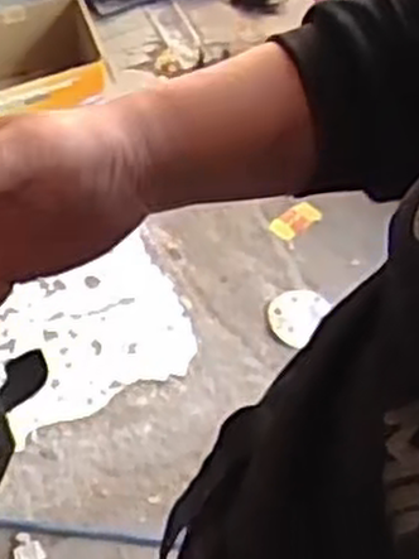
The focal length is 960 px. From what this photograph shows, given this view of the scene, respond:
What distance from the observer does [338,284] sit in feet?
5.739

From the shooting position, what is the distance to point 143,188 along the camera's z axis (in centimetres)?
48.5

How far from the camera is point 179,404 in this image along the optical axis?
5.381 ft

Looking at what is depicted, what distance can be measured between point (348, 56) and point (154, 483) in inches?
47.09

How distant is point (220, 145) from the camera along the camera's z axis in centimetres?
49.0

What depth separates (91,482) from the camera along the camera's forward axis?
157.9 centimetres

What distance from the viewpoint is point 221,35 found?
80.73 inches

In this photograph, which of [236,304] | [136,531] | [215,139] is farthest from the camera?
[236,304]

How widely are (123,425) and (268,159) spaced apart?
3.825 feet

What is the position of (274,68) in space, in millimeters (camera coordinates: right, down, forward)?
(34, -109, 488)

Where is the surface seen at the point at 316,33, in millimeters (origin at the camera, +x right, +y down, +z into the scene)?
(56, -127, 489)

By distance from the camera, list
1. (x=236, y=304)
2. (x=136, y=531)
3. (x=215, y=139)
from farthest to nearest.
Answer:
(x=236, y=304) → (x=136, y=531) → (x=215, y=139)

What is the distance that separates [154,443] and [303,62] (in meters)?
1.191

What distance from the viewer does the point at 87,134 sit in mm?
461

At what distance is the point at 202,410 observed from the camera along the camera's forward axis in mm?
1642

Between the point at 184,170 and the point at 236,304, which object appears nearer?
the point at 184,170

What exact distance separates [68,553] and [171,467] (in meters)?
0.208

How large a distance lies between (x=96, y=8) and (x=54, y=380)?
0.866 metres

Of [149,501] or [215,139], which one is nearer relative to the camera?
[215,139]

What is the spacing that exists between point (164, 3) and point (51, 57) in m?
0.306

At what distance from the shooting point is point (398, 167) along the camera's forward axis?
20.44 inches

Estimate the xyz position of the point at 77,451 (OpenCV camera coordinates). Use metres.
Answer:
(-0.215, 0.274, 1.593)

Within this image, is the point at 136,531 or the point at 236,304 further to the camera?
the point at 236,304
